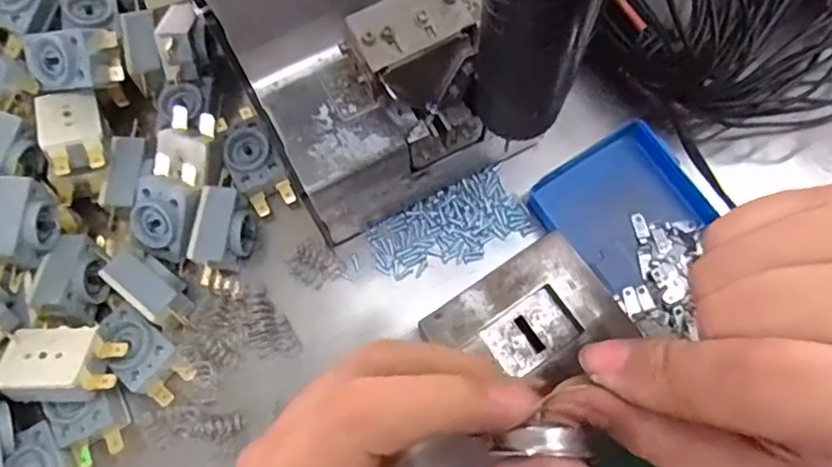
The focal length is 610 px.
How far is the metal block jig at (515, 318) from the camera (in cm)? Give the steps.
Endpoints: (424, 340), (568, 241)
Real span ≈ 8.1 cm
Span in pixels = √((568 − 424)² + (340 − 241)²) = 175 px
Distance = focal length × real span / span in pixels = 610 × 8.1 / 175 = 28.2 cm
